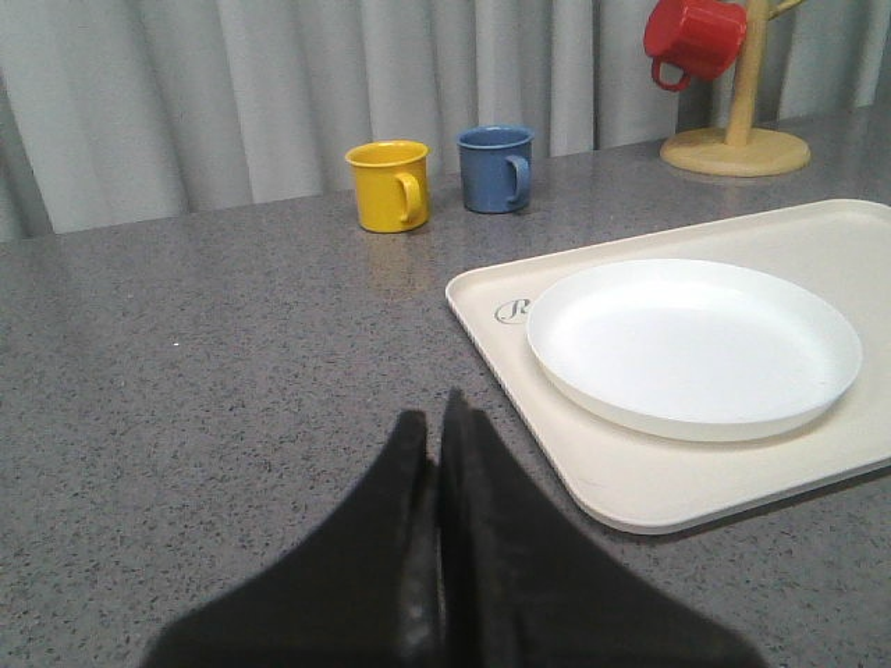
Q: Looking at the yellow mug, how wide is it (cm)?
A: 6.6
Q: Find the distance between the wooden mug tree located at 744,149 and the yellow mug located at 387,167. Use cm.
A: 39.8
